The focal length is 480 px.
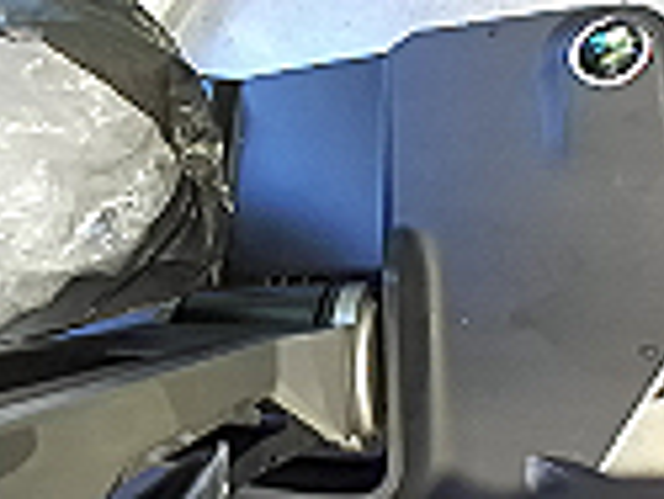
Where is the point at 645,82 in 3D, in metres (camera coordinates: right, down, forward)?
(0.238, -0.128, 0.376)

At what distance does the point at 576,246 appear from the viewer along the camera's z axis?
381mm

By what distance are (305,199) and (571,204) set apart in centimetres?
22.7

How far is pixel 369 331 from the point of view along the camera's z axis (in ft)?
1.124

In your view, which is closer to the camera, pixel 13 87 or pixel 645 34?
pixel 13 87

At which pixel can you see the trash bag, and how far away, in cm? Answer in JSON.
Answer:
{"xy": [13, 188], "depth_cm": 22.4}

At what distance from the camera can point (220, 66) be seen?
2.821ft

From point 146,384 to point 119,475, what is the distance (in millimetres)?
30

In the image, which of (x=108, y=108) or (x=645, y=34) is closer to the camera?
(x=108, y=108)

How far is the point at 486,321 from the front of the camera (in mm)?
383

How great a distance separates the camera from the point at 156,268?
316 millimetres

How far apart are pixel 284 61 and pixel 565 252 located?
61.6cm

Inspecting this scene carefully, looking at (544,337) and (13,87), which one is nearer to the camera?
(13,87)

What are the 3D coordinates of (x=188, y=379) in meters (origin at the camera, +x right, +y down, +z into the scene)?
(-0.056, 0.051, 0.186)

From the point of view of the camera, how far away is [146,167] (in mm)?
284

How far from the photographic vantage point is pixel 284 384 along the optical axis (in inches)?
10.13

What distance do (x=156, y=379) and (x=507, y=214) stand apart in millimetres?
309

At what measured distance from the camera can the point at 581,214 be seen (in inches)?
15.07
